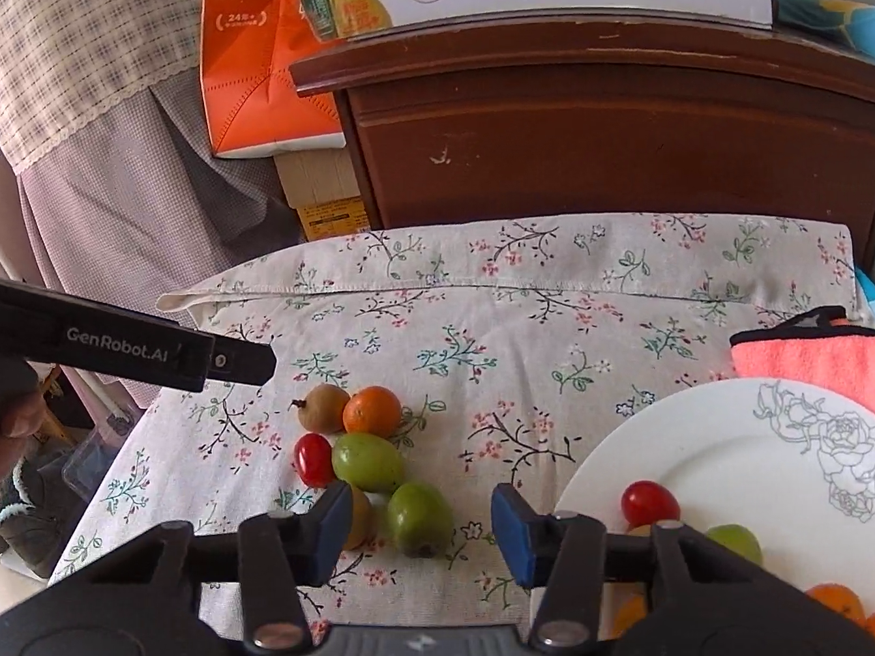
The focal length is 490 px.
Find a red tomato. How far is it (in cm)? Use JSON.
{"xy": [314, 459], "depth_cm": 23.5}
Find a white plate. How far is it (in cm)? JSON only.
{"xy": [753, 462], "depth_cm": 18.0}
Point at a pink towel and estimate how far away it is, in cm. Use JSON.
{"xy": [831, 358], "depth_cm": 18.9}
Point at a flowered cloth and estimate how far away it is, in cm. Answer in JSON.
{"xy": [492, 306], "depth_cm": 32.1}
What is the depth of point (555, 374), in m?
0.261
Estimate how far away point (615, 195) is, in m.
0.320
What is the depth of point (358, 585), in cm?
19.6
